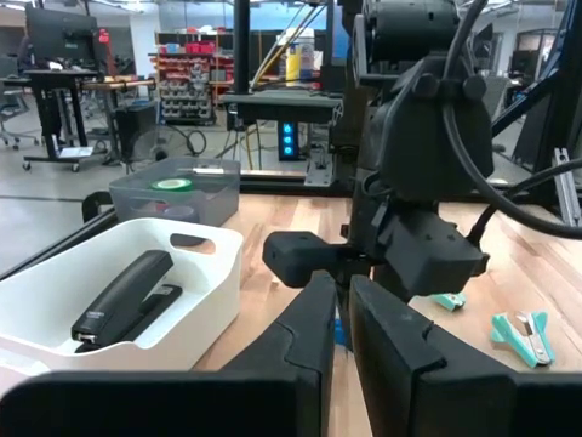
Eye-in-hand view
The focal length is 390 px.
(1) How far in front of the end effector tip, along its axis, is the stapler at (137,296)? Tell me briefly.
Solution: The stapler at (137,296): 21.8 centimeters.
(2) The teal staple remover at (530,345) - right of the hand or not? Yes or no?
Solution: yes
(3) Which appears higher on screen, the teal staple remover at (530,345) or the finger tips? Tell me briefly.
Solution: The finger tips are higher in the image.
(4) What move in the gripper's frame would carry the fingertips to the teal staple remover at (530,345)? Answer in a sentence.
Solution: Shift 20.0 centimeters to the right, 17.8 centimeters down and 20.9 centimeters forward.
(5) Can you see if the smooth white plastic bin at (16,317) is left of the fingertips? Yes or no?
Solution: yes
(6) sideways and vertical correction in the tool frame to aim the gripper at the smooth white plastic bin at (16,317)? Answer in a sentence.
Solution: It's 23.5 centimeters to the left and 11.6 centimeters down in the gripper's frame.
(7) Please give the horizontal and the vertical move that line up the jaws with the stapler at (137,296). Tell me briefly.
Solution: Adjust 16.6 centimeters to the left and 13.1 centimeters down.
